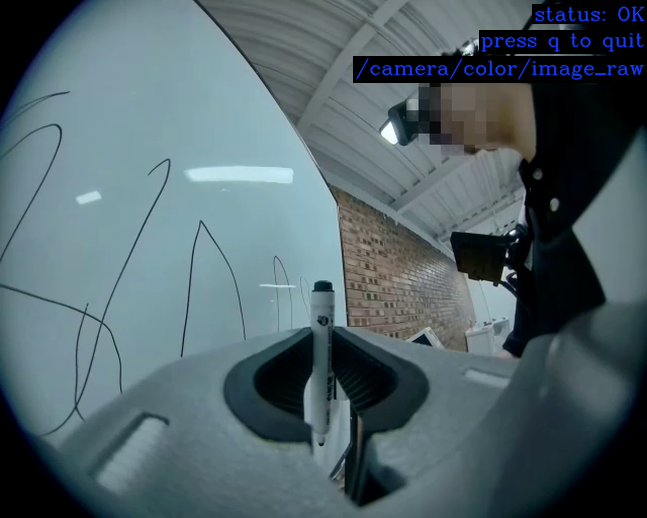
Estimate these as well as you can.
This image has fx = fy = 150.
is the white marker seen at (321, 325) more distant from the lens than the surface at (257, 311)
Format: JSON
{"answer": false}
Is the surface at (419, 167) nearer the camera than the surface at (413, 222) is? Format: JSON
{"answer": true}
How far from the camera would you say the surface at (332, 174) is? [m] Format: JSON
{"answer_m": 1.60}
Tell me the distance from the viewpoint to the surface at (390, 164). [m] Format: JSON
{"answer_m": 1.66}
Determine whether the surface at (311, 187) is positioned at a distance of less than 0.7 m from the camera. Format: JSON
{"answer": true}
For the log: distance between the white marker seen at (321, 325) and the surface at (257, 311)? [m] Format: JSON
{"answer_m": 0.09}
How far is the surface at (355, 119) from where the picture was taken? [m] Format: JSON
{"answer_m": 1.19}
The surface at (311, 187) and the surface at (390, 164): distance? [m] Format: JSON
{"answer_m": 1.80}
